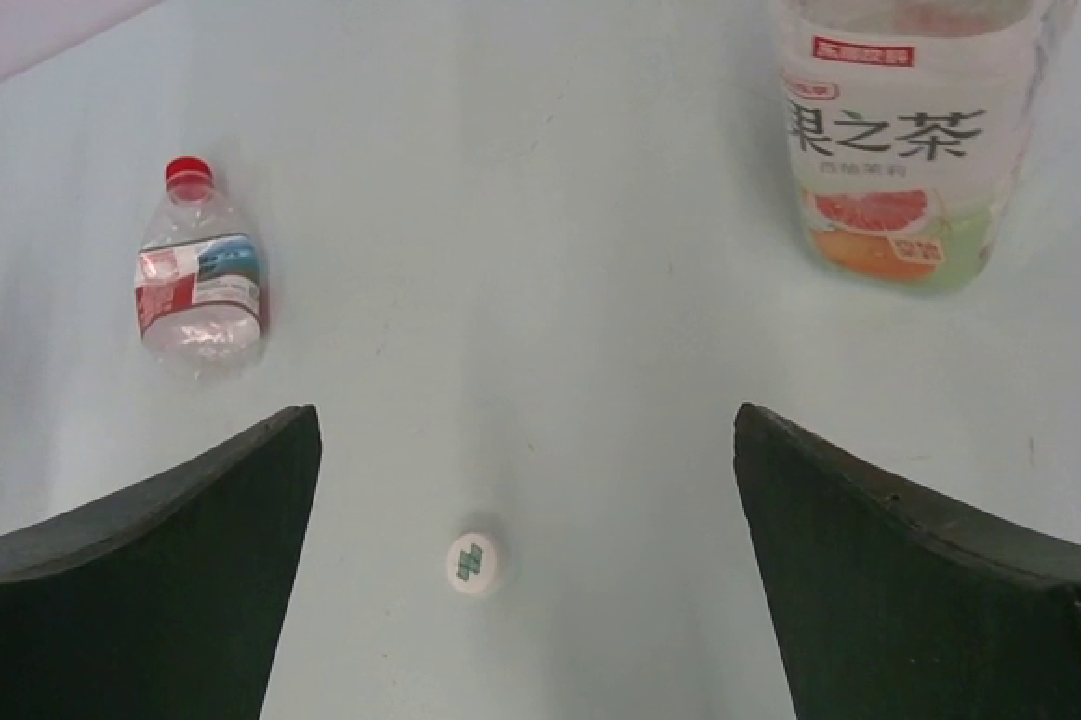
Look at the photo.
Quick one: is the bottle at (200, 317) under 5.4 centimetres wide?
no
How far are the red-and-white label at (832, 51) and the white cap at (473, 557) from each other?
27.6 centimetres
